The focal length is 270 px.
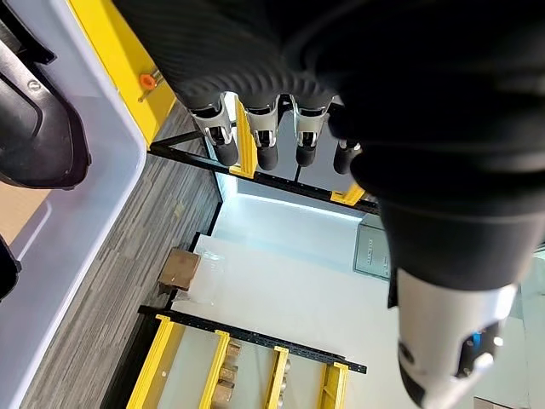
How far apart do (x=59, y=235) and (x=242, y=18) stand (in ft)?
1.352

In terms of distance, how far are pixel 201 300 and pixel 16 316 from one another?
5.557ft

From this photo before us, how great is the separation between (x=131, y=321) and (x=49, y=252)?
138.3 cm

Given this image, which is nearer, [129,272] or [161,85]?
[161,85]

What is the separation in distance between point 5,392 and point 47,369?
0.953 meters

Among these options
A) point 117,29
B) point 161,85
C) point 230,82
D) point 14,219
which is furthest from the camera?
point 161,85

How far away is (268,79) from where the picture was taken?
8.4cm

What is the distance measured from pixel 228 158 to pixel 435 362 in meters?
0.152

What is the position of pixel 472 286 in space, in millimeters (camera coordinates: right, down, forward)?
(40, 14, 55)

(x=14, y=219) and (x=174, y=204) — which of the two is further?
(x=174, y=204)

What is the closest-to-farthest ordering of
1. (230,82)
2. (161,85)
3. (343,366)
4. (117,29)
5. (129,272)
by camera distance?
1. (230,82)
2. (117,29)
3. (161,85)
4. (129,272)
5. (343,366)

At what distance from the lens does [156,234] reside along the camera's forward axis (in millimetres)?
1589

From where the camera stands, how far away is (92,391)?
1.268 metres

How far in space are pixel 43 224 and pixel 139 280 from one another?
1281mm

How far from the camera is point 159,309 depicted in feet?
5.368

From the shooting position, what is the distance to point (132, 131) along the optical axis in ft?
1.241

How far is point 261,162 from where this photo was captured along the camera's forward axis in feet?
0.630

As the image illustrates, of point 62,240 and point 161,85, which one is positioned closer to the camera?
point 62,240

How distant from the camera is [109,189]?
0.395 metres

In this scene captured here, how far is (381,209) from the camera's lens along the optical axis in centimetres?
6.6

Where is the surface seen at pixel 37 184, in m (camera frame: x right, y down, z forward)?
(-0.295, -0.043, 0.328)

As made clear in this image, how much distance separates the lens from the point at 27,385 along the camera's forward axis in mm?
302

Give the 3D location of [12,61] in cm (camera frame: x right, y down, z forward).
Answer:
(-27.5, -16.3, 27.2)
